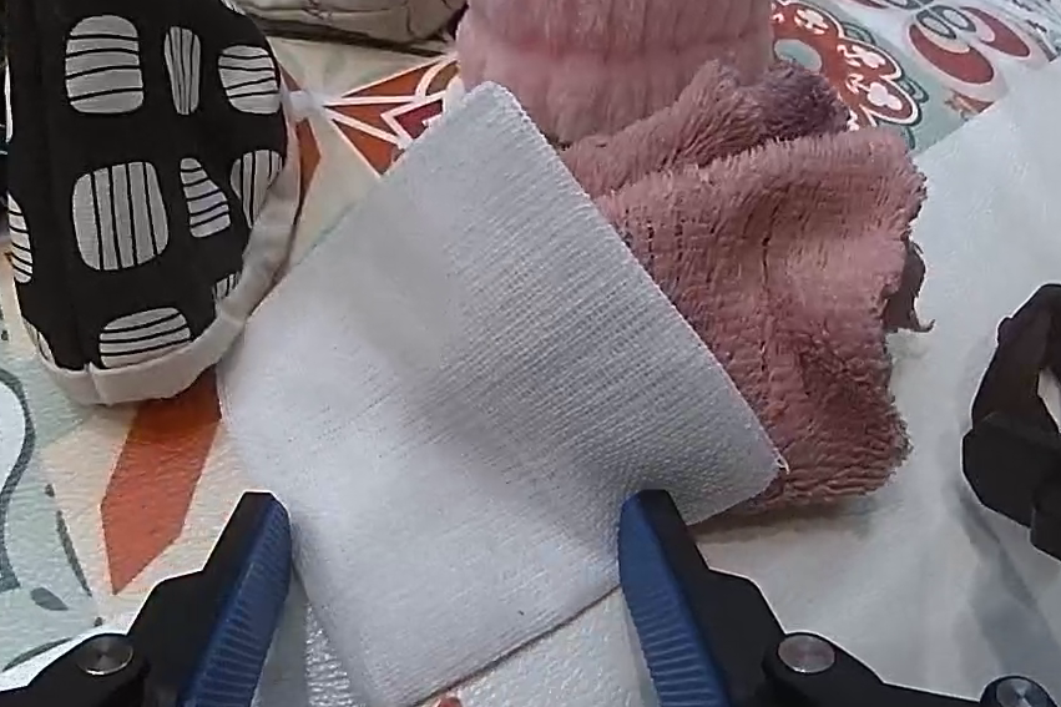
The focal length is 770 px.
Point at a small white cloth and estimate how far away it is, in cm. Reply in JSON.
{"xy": [458, 392], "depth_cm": 11.8}
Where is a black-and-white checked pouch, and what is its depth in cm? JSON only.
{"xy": [152, 183], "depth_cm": 11.8}
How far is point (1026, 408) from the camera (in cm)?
11.9
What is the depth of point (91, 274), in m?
0.11
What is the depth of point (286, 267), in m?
0.16
